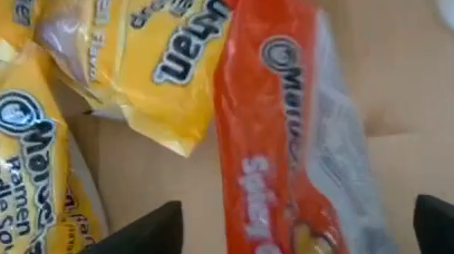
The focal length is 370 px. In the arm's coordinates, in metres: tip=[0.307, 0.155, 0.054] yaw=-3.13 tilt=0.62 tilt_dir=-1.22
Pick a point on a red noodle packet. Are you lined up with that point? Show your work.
Red noodle packet: pixel (288, 192)
Where the gripper would land if lowered vertically: (295, 221)
Gap right in the picture ≈ 0.003 m
Gap up in the picture ≈ 0.004 m
Picture right, in the arm's axes = (cos(yaw), sin(yaw)) = (cos(-3.13), sin(-3.13)) = (-1.000, -0.012)
Picture up, in the arm's axes = (-sin(yaw), cos(yaw)) = (0.012, -1.000)
Move = gap right × picture right + gap up × picture up = 0.003 × (-1.000, -0.012) + 0.004 × (0.012, -1.000) = (-0.003, -0.004) m
Goal = tip + move = (0.307, 0.155) + (-0.003, -0.004) = (0.304, 0.151) m
Distance to move = √((-0.003)² + (-0.004)²) = 0.005 m
Lined up (within 0.02 m)? 0.005 < 0.02, so yes
